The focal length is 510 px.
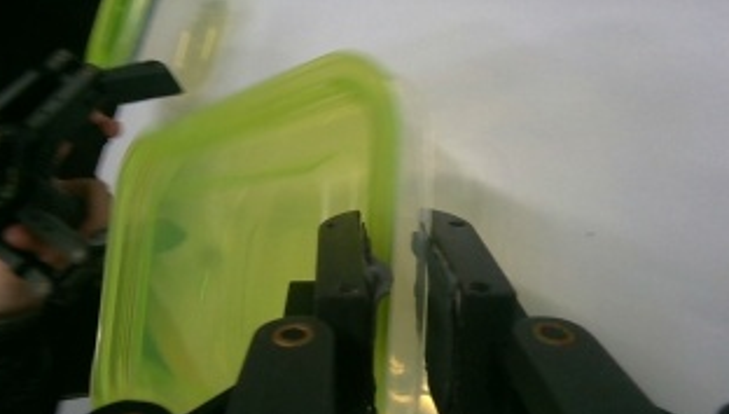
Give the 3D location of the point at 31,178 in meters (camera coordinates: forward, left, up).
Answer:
(0.261, 0.175, 0.015)

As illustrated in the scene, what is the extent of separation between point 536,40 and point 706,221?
7.0 centimetres

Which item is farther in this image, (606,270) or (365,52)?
(365,52)

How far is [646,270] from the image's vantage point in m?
0.112

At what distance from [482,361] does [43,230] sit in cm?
24.6

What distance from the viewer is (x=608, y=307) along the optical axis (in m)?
0.116

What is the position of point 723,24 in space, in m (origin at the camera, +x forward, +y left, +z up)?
(0.113, -0.077, 0.039)

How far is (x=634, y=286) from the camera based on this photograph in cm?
11.3

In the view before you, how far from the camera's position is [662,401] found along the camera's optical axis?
10.4 cm

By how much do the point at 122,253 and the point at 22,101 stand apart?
0.117 metres

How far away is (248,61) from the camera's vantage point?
0.297 meters

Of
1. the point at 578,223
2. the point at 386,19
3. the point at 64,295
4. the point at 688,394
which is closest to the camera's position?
the point at 688,394

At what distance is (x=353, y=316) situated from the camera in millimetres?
75

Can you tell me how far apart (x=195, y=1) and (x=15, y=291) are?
20.9cm

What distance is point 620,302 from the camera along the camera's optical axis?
115mm

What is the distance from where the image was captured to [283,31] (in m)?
0.272

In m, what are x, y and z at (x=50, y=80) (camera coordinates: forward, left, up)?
(0.281, 0.177, 0.071)

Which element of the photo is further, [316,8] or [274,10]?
[274,10]

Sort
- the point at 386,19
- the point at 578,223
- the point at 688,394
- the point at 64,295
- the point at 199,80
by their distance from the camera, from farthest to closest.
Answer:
1. the point at 199,80
2. the point at 64,295
3. the point at 386,19
4. the point at 578,223
5. the point at 688,394

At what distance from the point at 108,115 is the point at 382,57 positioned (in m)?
0.178

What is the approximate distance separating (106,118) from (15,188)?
6.2 centimetres

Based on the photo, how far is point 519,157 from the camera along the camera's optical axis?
144 millimetres
